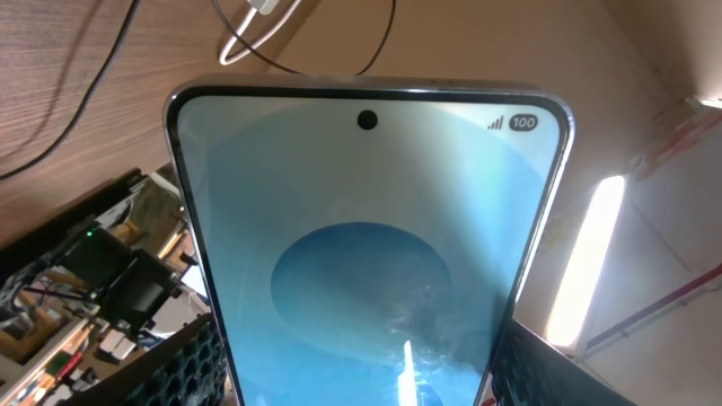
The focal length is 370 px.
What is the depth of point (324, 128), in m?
0.07
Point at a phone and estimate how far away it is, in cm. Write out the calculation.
Pixel: (369, 184)
Edge pixels: (194, 240), (537, 240)
Span in pixels = 537 − 194 = 343 px
Physical span ≈ 7.1 cm
Distance from the camera = focal length × physical span ÷ span in pixels = 370 × 7.1 ÷ 343 = 7.7 cm
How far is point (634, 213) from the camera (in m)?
2.00
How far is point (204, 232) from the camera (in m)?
0.07
